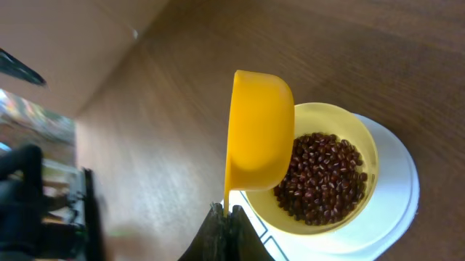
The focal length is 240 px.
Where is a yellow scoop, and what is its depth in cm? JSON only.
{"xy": [260, 133], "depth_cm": 10.6}
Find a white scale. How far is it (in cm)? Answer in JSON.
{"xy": [359, 242], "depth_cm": 19.7}
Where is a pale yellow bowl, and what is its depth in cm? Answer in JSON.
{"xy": [323, 118], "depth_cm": 22.9}
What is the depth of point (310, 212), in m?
0.218
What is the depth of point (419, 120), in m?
0.241
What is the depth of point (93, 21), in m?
0.736
